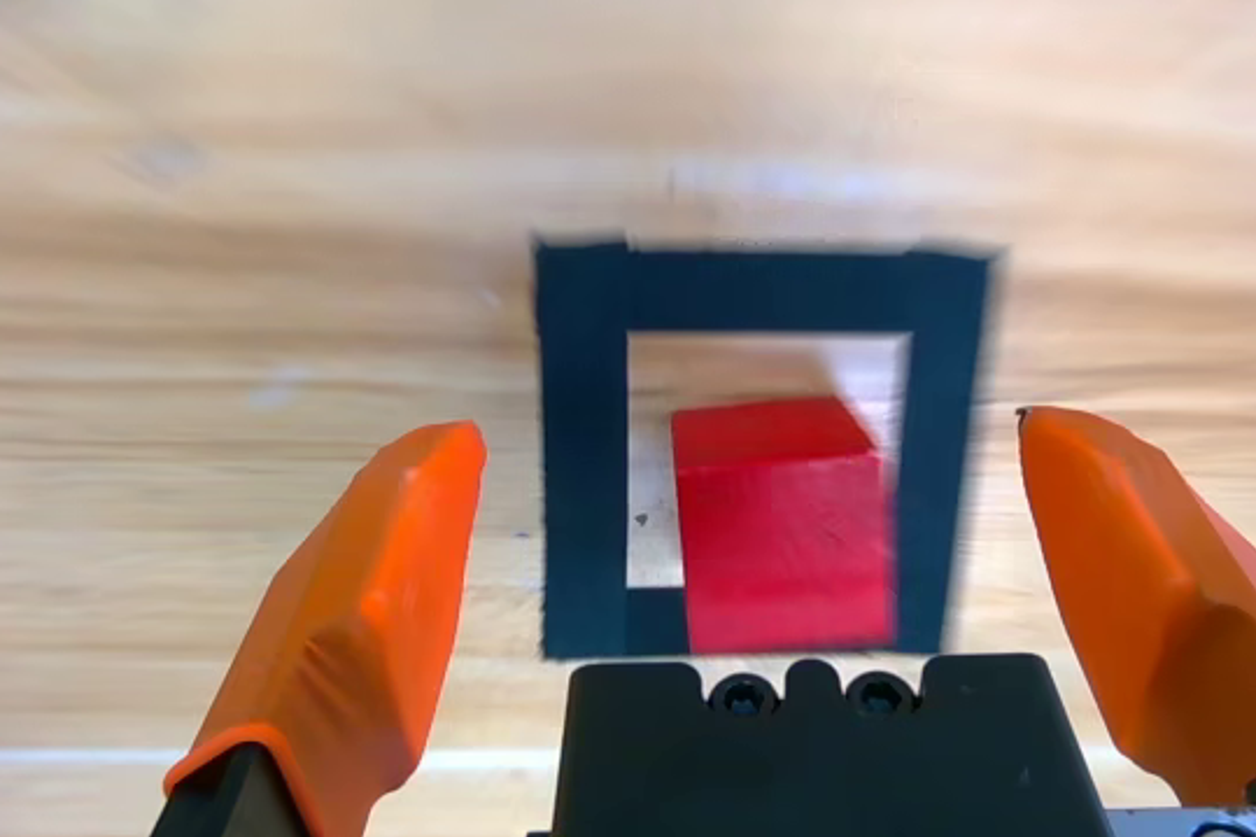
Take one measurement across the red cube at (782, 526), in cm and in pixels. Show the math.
Real size ≈ 4.1 cm
Opposite edges: (682, 535), (891, 518)
Size in pixels = sqrt((891 - 682)^2 + (535 - 518)^2) = 210 px
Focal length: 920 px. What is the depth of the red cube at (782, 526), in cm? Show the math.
Distance = focal length * real size / size in pixels = 920 * 4.1 / 210 = 18.0 cm
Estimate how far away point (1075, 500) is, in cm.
12.0
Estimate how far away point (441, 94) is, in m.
0.191
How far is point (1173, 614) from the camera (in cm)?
9.8
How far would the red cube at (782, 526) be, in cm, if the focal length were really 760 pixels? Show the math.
Distance = focal length * real size / size in pixels = 760 * 4.1 / 210 = 14.8 cm
